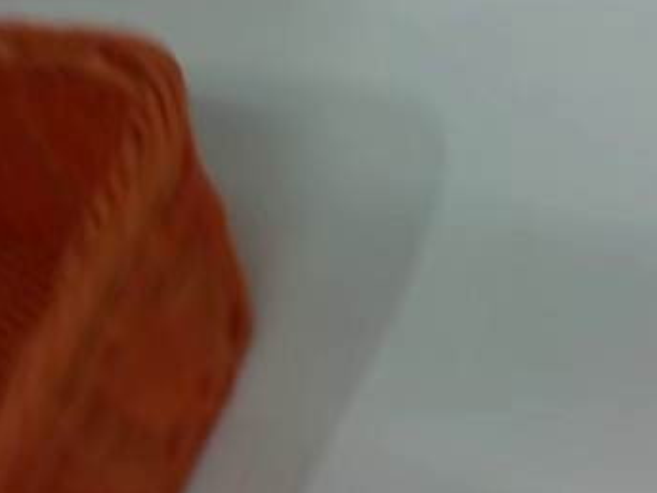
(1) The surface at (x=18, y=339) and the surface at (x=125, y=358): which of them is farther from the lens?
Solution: The surface at (x=18, y=339)
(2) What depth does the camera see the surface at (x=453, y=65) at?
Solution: 15.8 in
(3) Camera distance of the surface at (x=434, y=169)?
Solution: 15.2 in
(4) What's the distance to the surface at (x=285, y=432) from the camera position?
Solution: 14.6 in
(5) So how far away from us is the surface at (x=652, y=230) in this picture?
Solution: 13.3 in
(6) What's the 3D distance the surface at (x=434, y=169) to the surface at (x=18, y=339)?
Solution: 6.8 in
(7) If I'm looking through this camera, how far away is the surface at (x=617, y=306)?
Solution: 13.1 in
